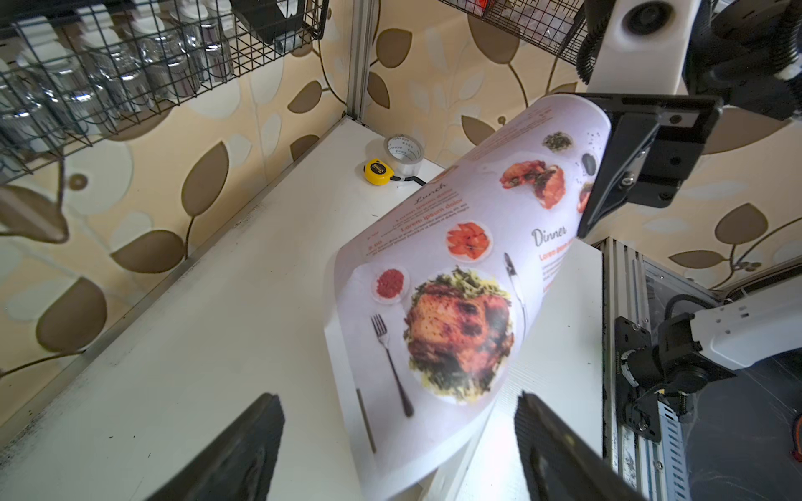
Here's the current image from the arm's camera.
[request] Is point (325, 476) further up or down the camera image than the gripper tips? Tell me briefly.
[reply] Point (325, 476) is further down in the camera image.
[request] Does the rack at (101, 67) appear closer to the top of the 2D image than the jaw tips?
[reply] Yes.
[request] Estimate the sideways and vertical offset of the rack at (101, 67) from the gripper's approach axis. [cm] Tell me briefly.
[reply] Move 15.0 cm left and 10.2 cm up.
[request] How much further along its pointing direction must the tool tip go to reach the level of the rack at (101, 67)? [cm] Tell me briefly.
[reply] Roughly 10.2 cm ahead of the tips.
